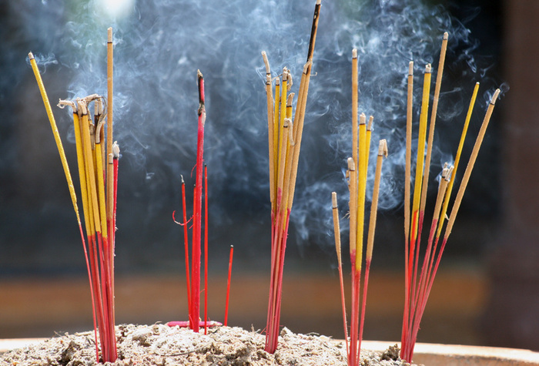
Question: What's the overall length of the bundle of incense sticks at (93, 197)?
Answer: 8.9 inches, roughly.

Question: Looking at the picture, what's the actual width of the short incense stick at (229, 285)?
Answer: I'd estimate 0.1 inches.

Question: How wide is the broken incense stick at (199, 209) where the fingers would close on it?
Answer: It's about 0.2 inches across.

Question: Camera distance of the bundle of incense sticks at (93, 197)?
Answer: 19.6 inches, roughly.

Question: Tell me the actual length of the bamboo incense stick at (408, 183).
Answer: Estimated 8.0 inches.

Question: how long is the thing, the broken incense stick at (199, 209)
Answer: Looks like 7.5 inches.

